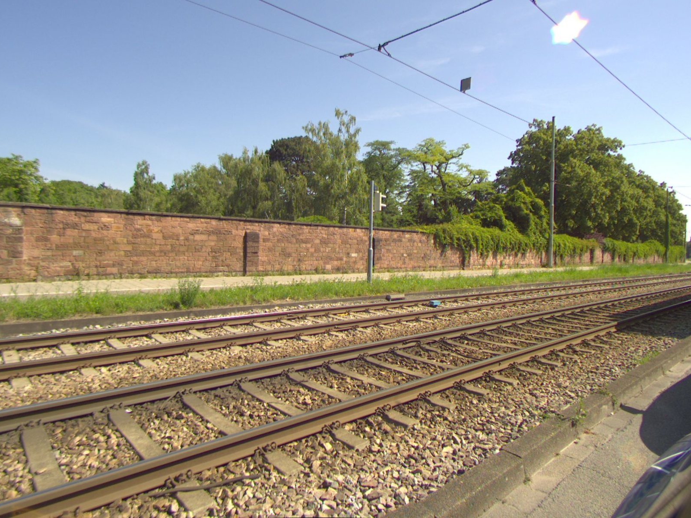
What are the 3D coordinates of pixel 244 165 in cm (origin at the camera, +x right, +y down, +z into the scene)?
(-1156, -1027, 4820)

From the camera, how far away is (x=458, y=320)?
935 cm

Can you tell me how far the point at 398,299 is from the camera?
40.4 ft

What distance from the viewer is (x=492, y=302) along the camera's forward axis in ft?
38.0

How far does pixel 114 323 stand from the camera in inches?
285

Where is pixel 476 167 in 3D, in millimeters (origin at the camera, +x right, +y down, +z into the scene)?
(13645, -9233, 45847)

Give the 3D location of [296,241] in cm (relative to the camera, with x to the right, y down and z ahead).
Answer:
(-200, -69, 1730)

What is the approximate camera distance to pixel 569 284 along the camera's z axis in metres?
19.2

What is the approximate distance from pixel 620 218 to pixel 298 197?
41503 millimetres

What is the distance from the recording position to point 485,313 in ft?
34.9

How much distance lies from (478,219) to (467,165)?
58.9 feet

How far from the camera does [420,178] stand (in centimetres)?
5588

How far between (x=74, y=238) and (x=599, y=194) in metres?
49.3

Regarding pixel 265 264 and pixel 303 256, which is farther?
pixel 303 256

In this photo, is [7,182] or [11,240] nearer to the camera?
[11,240]

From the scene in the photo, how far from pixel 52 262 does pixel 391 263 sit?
14.3 metres

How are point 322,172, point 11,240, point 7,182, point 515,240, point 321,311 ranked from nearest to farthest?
point 321,311, point 11,240, point 515,240, point 322,172, point 7,182

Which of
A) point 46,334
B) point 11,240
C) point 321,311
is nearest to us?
point 46,334

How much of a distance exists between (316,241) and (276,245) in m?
2.05

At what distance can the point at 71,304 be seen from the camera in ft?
23.9

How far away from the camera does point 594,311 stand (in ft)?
37.4

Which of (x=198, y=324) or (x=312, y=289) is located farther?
(x=312, y=289)

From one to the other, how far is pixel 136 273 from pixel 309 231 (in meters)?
7.04
